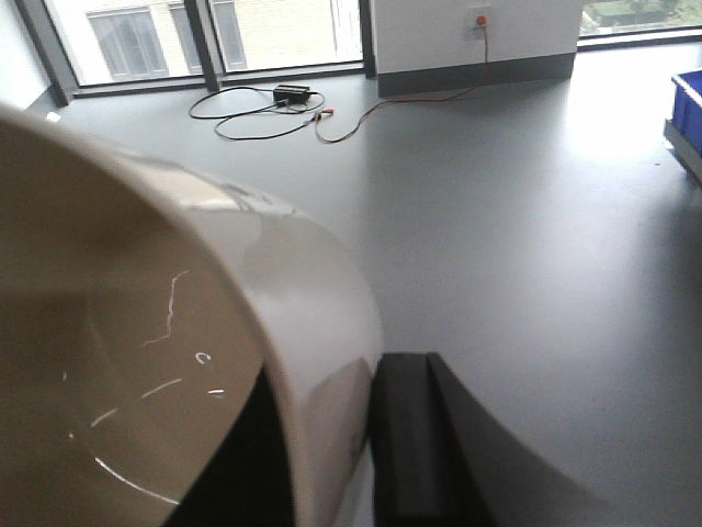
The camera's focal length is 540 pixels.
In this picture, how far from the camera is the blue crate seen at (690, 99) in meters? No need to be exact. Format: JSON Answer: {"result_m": 1.5}
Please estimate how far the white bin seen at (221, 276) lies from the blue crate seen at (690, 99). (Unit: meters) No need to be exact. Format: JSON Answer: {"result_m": 1.8}
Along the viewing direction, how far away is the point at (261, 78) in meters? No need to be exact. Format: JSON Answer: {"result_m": 2.9}
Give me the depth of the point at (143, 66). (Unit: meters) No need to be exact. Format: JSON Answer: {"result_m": 2.9}
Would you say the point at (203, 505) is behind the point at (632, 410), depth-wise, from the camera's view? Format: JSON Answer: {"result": false}
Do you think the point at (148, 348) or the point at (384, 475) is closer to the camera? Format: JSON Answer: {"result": "point at (384, 475)"}
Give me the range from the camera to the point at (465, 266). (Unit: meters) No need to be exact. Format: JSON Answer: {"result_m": 1.6}
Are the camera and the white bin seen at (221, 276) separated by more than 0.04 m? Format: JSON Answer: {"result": true}
